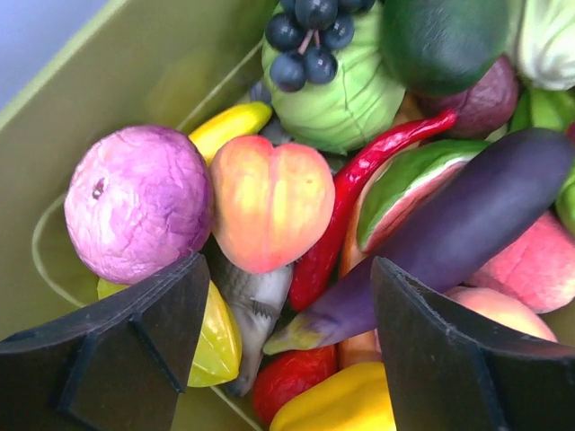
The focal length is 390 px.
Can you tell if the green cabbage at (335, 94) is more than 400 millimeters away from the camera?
No

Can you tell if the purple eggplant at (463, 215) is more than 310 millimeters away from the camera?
No

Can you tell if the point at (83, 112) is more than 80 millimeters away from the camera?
Yes

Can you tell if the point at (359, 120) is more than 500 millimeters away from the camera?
No

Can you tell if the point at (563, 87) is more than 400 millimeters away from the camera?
No

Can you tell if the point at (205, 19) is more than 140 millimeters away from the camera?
Yes

